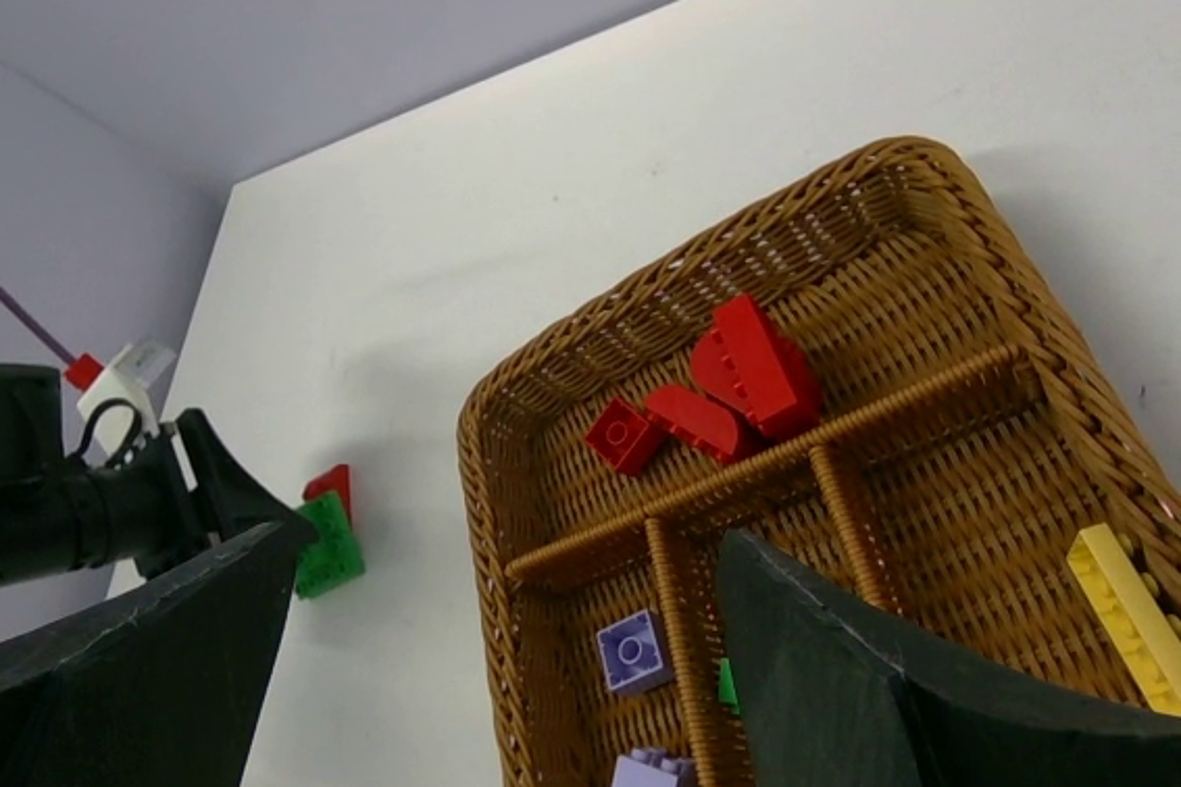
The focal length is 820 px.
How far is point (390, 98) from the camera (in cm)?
74.9
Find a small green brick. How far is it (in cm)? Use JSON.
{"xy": [332, 561], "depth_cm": 58.1}
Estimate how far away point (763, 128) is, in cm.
49.6
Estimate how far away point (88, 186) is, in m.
0.850
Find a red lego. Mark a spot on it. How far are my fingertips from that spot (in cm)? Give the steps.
Where the fingertips would meet: at (501, 545), depth ≈ 14.9 cm
Red lego: at (619, 436), depth ≈ 45.1 cm
Forward = object depth - fingertip depth = 45.1 - 14.9 = 30.2 cm
Right of the fingertips ≈ 5.4 cm
Down from the fingertips ≈ -2.2 cm
Total distance = sqrt(forward^2 + right^2 + down^2) = sqrt(30.2^2 + 5.4^2 + (-2.2)^2) = 30.8 cm
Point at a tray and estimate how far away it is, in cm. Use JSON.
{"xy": [975, 438], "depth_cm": 35.8}
